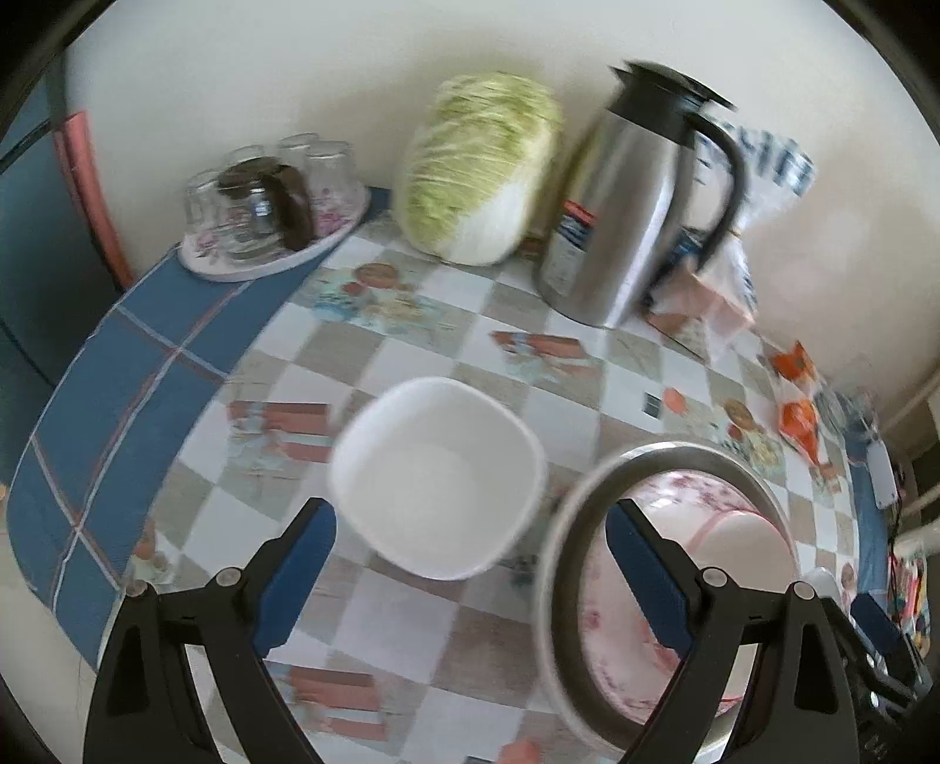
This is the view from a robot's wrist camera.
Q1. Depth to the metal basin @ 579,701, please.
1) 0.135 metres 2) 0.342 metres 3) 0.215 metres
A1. 1

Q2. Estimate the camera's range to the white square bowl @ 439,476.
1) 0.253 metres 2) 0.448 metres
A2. 1

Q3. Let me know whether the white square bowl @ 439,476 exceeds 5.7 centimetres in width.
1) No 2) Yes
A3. 2

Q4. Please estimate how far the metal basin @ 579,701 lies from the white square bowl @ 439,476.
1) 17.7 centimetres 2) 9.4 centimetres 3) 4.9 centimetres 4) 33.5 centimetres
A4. 1

